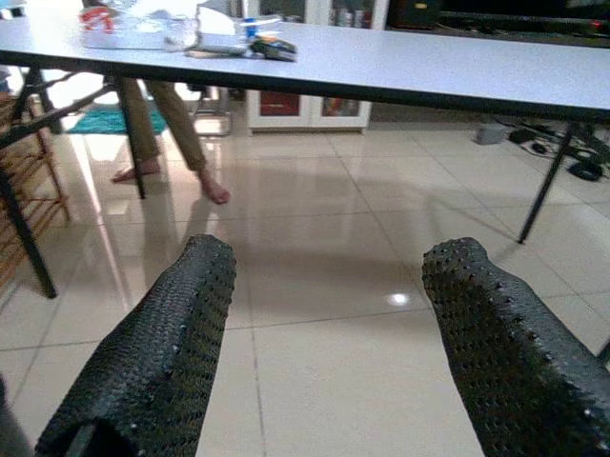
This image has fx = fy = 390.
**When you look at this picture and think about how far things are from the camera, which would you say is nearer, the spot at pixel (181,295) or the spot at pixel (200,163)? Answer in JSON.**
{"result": "spot at pixel (181,295)"}

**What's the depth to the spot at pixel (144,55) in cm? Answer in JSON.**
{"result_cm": 71.2}

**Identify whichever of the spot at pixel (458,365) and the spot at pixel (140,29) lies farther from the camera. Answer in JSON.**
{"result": "spot at pixel (140,29)"}

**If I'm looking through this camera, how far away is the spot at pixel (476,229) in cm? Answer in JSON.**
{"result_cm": 153.0}

